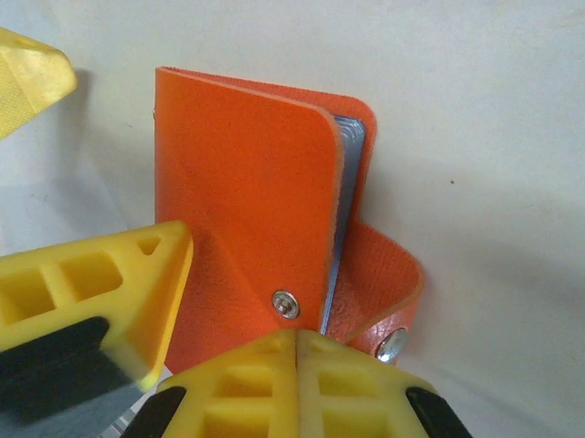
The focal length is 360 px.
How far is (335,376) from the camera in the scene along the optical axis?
7.2 centimetres

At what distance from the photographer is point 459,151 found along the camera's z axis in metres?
0.078

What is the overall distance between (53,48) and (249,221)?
0.112 metres

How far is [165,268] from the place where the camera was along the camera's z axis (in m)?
0.080

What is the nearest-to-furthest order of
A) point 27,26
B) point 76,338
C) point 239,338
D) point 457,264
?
1. point 76,338
2. point 457,264
3. point 239,338
4. point 27,26

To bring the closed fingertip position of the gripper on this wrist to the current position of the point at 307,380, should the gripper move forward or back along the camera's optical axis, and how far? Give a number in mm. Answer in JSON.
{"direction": "back", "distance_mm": 27}

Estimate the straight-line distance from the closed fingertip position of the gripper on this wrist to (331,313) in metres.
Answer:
0.015

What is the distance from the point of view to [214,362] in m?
0.073

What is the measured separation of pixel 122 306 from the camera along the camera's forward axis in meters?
0.069

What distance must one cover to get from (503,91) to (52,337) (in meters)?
0.095

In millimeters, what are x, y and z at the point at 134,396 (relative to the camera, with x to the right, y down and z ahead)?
(-37, 42, 84)

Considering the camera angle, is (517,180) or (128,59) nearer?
(517,180)

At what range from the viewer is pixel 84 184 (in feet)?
0.568

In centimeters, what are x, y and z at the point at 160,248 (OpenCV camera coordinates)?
(-3.0, 0.7, 8.4)

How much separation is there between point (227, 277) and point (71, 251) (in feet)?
0.137

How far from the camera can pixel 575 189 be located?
69 mm

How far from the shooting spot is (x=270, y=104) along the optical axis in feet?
0.256

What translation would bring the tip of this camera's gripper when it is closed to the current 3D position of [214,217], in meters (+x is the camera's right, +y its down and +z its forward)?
(-0.023, -0.034, 0.006)

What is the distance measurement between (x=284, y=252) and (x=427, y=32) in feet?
0.190

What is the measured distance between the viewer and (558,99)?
0.067 m

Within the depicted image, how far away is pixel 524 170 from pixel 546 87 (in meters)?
0.016

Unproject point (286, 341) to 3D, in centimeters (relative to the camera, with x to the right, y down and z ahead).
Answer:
(-0.1, 2.8, 8.2)

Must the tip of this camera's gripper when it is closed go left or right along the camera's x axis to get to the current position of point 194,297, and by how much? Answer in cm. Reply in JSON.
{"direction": "left", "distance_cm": 3.3}

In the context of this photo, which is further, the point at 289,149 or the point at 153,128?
the point at 153,128

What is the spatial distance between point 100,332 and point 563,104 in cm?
9.4

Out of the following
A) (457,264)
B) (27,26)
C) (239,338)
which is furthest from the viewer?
(27,26)

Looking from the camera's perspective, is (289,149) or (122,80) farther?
(122,80)
